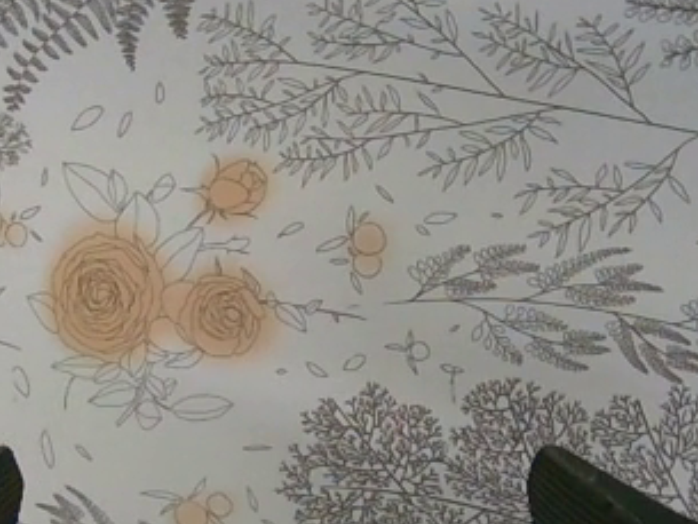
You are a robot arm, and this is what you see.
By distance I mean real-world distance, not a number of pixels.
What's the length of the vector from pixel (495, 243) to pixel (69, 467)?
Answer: 158 mm
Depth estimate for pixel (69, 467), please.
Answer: 293 mm
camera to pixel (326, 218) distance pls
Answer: 276 mm
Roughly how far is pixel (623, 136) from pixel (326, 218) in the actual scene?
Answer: 87 mm
